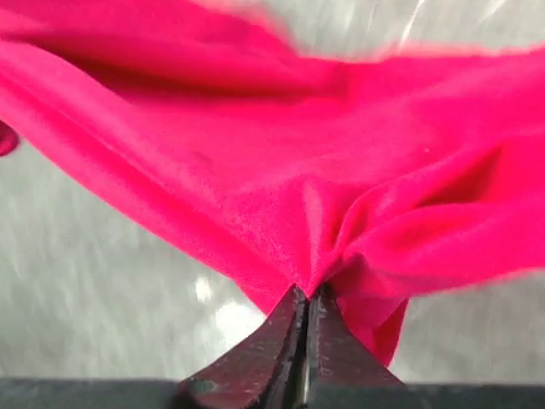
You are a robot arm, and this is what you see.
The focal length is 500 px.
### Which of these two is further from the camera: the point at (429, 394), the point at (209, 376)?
The point at (209, 376).

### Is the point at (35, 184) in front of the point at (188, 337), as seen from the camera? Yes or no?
No.

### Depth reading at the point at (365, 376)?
Roughly 7.7 cm.

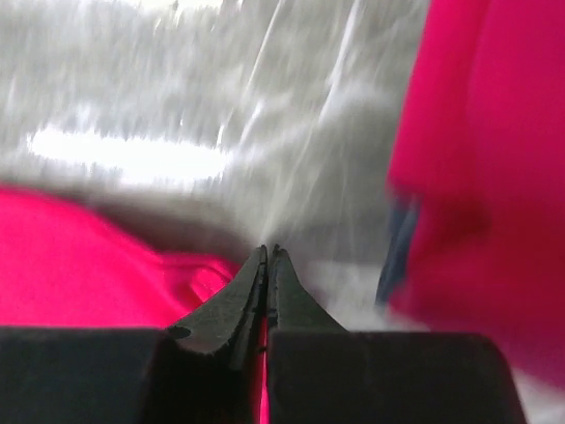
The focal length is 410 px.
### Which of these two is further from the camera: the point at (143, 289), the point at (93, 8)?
The point at (143, 289).

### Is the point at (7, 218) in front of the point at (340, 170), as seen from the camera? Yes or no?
No.

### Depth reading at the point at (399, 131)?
Roughly 12.6 cm.

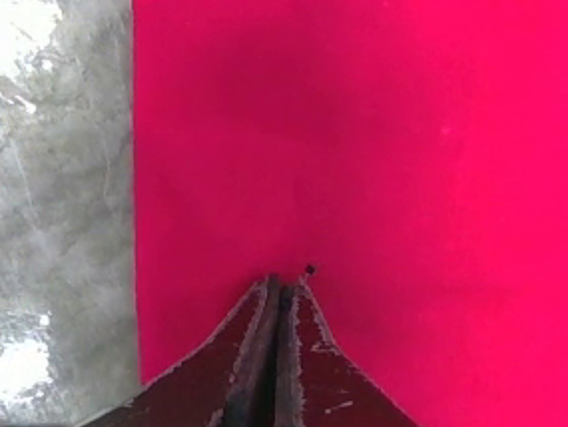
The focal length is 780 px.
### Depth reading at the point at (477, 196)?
Roughly 15.3 cm.

